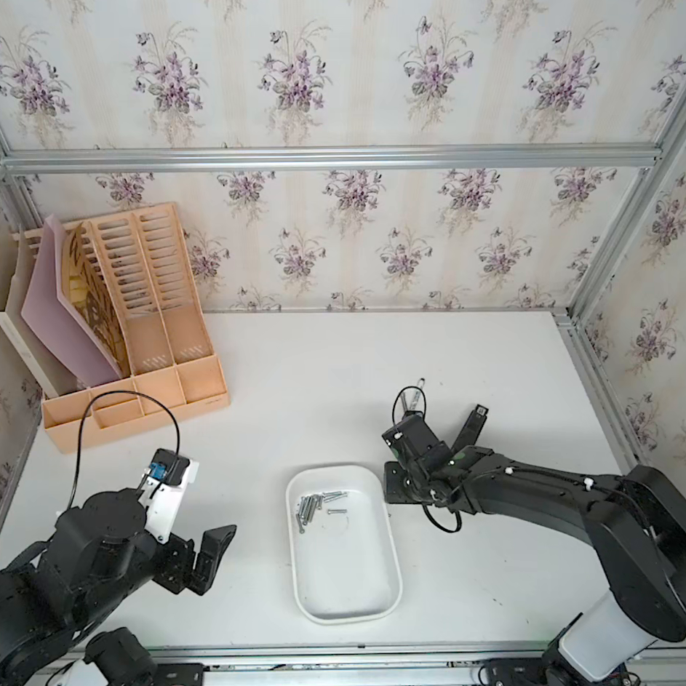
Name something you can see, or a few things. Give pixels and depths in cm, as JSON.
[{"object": "beige desk file organizer", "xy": [134, 273], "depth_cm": 111.2}, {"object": "pink folder", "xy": [41, 303], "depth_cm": 83.9}, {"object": "black stapler", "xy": [478, 417], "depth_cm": 101.2}, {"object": "beige folder", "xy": [14, 254], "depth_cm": 88.6}]
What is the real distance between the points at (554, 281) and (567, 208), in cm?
19.1
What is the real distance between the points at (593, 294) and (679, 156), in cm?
34.0
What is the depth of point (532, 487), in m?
0.569
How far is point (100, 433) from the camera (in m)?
0.972
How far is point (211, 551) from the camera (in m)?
0.570
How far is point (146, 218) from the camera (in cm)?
105.9
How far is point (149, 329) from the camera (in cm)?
118.5
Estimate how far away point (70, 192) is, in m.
1.052
